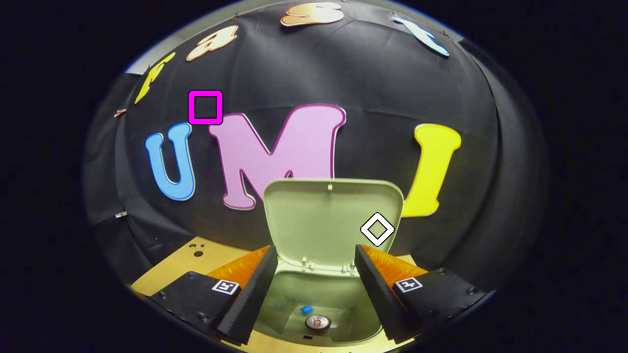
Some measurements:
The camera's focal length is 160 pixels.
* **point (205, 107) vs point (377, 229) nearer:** point (377, 229)
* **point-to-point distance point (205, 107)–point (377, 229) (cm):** 49.8
